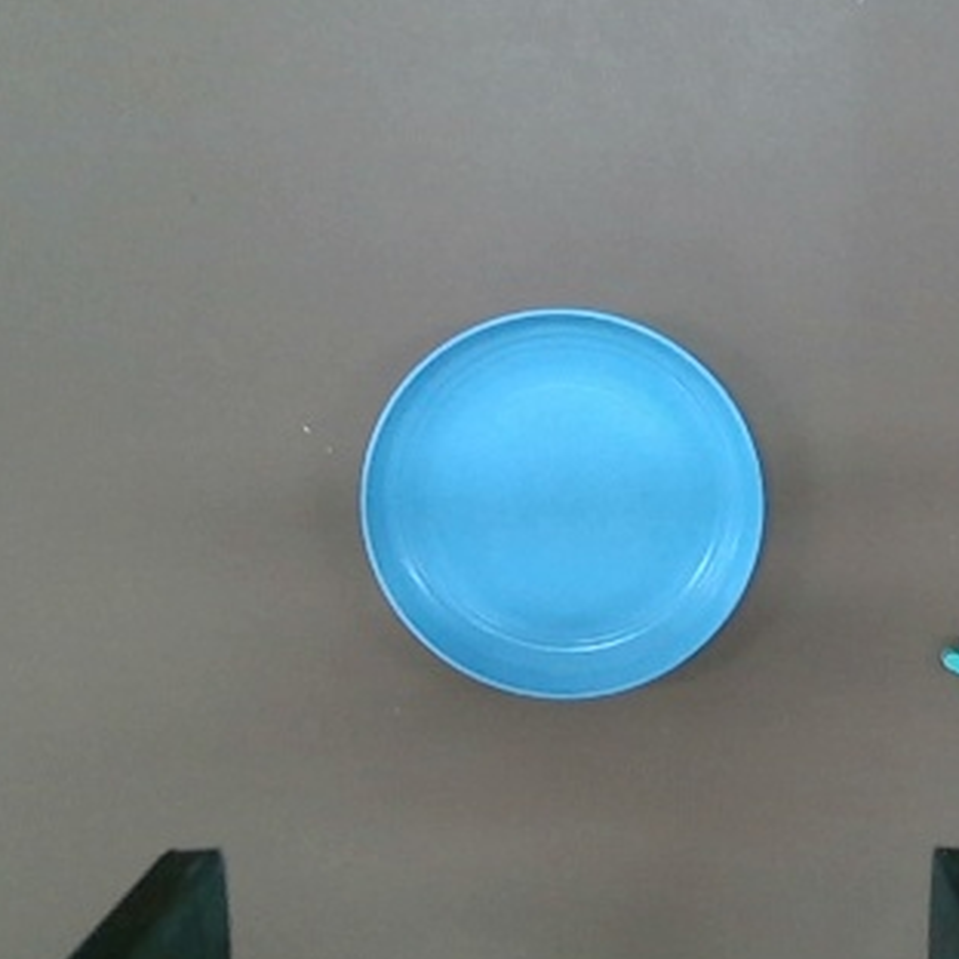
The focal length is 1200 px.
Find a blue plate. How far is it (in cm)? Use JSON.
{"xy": [564, 487], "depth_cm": 60.4}
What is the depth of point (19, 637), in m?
0.62
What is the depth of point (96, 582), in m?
0.62
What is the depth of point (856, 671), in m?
0.63
